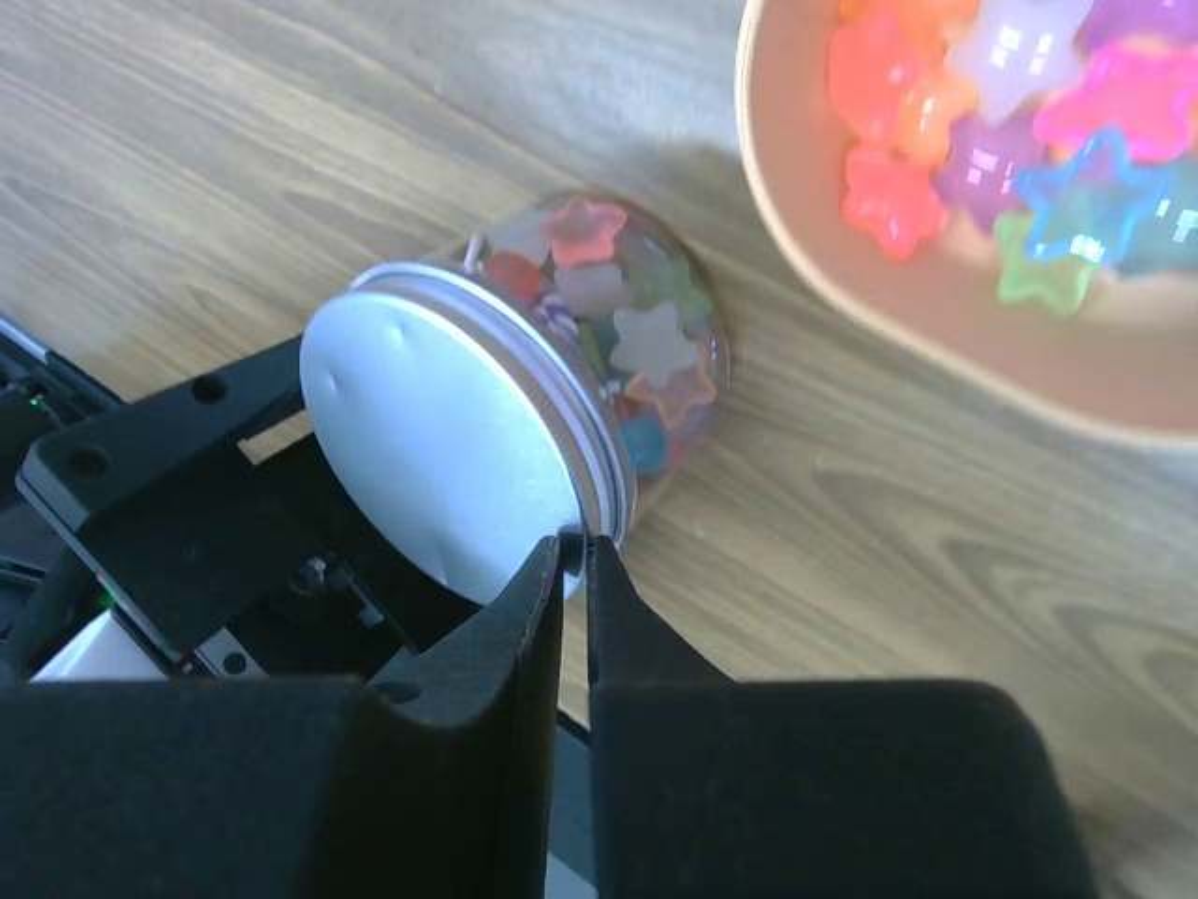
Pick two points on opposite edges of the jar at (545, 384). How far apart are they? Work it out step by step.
True size ≈ 10.1 cm
Edges: (337, 474), (717, 311)
Size in the image = √((717 − 337)² + (474 − 311)²) = 413 px
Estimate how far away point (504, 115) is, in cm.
18.2
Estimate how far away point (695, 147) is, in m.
0.162
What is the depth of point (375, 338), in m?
0.148
